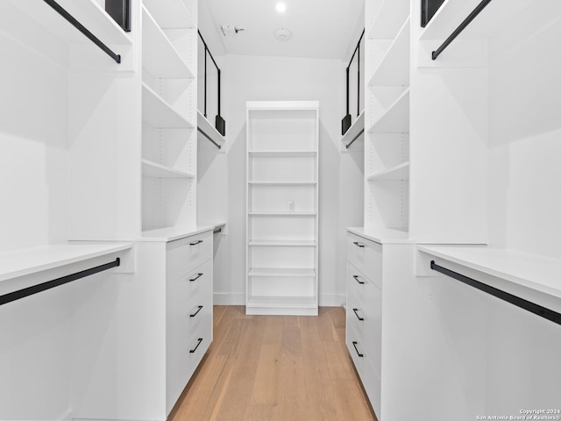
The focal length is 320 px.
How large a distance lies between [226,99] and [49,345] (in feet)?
8.95

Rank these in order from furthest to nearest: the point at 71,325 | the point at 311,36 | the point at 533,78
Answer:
the point at 311,36
the point at 71,325
the point at 533,78

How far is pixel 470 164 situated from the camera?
4.77ft

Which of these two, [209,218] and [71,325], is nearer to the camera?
[71,325]

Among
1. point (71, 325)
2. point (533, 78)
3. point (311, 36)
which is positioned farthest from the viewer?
point (311, 36)

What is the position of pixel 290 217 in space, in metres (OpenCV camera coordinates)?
(0.10, 0.07, 3.35)

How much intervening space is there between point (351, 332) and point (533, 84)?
1.67 meters

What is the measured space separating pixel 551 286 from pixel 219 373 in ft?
5.98

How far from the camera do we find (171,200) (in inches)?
88.9

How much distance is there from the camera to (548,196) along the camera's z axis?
3.72 ft

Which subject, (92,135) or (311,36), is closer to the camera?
(92,135)

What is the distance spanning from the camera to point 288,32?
2.93 meters

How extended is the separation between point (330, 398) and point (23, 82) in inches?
79.7

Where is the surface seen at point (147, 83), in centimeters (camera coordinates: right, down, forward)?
(-92, -87, 223)

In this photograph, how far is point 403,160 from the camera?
2250mm

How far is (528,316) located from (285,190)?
241 cm

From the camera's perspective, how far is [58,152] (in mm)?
1420

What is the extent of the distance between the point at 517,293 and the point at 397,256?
577mm

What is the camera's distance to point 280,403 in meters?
1.69

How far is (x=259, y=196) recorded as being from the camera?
3.36 m

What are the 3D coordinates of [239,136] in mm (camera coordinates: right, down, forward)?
(-433, -786, 3426)

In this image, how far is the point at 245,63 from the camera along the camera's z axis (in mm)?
3400
